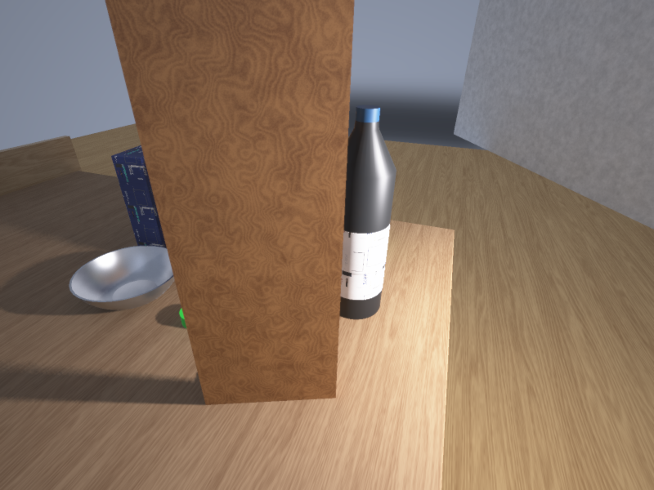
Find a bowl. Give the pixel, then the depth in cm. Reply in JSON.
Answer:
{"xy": [124, 278], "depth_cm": 62.3}

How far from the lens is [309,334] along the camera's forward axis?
0.373m

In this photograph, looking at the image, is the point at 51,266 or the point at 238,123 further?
the point at 51,266

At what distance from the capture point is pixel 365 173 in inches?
17.13

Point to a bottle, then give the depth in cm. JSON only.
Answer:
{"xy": [365, 216], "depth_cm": 46.1}

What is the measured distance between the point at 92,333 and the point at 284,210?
16.27 inches

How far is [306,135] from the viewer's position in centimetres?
26.8

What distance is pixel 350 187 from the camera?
1.463 feet

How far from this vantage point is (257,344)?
374 mm

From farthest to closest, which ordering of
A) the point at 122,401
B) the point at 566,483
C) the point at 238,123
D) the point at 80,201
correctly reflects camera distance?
the point at 566,483
the point at 80,201
the point at 122,401
the point at 238,123

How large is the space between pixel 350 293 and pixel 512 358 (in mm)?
1332

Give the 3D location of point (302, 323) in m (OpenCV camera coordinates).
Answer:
(-0.025, 0.083, 0.364)

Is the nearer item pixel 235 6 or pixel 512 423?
pixel 235 6

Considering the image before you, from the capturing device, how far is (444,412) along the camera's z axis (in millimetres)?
417

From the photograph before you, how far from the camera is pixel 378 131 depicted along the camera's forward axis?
0.439 metres

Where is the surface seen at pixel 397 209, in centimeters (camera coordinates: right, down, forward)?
(58.5, -29.4, 288.1)

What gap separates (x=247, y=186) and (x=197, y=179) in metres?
0.039

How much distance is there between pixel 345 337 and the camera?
51.8 cm

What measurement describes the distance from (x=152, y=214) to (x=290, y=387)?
16.28 inches
